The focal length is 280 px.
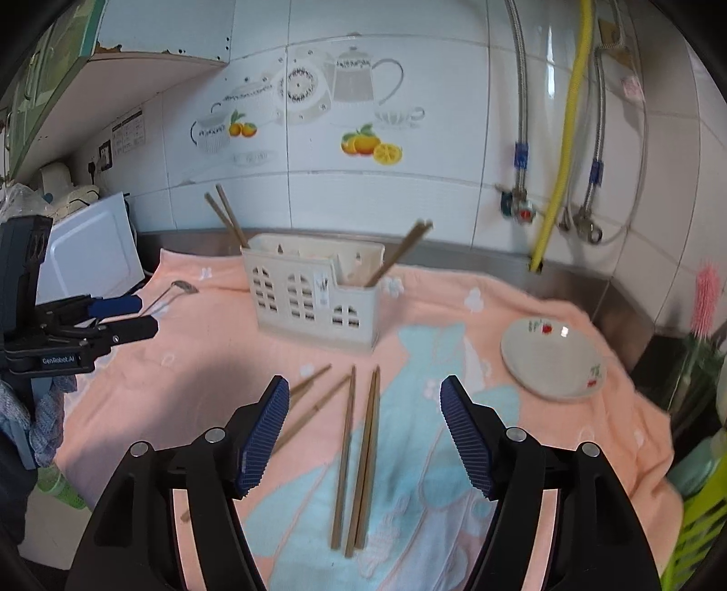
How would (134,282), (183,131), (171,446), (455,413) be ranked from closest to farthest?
(455,413)
(171,446)
(183,131)
(134,282)

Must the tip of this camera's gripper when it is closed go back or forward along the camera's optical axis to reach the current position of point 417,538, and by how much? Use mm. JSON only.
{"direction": "forward", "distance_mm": 58}

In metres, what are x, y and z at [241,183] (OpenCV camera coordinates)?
(-0.234, -0.242, 0.465)

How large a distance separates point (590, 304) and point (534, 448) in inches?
21.02

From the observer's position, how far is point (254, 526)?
19.0cm

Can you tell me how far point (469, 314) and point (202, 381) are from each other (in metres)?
0.441

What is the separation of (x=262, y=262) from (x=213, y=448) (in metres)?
0.315

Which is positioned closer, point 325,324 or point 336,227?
point 325,324

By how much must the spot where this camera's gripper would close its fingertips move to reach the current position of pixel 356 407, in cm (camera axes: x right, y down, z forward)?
(-0.9, 8.0, 18.9)

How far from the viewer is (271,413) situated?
93 mm

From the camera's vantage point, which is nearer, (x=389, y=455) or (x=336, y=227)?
(x=389, y=455)

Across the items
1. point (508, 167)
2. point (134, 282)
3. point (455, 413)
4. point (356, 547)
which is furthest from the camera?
point (134, 282)

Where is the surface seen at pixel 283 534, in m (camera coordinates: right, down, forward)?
(-0.073, 0.207, 0.187)

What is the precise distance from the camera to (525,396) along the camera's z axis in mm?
319

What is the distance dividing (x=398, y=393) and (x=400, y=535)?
177mm

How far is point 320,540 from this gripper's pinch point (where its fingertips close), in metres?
0.185

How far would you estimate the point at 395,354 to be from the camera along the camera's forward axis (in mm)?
396

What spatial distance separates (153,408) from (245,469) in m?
0.346

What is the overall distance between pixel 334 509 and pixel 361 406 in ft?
0.428

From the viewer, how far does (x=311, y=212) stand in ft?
1.564

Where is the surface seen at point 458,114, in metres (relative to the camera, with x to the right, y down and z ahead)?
(0.145, -0.295, 0.332)

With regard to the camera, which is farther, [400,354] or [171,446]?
[400,354]

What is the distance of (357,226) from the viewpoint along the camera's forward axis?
18.72 inches

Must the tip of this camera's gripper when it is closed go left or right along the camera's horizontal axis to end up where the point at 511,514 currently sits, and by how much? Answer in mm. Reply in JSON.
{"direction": "right", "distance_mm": 32}

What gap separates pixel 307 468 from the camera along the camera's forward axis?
0.821 feet

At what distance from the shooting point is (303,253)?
394 millimetres

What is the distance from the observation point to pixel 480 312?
1.520ft
